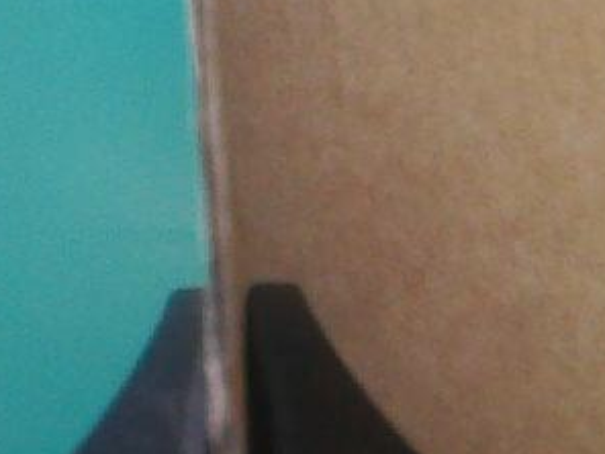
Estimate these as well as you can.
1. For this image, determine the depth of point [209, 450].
About 0.087 m.
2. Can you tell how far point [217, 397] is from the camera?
Maybe 0.096 m.
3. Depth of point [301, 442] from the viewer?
Roughly 0.086 m.
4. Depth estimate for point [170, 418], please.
Around 0.089 m.
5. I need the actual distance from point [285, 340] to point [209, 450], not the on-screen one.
approx 0.018 m
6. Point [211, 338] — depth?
It's 0.103 m away.
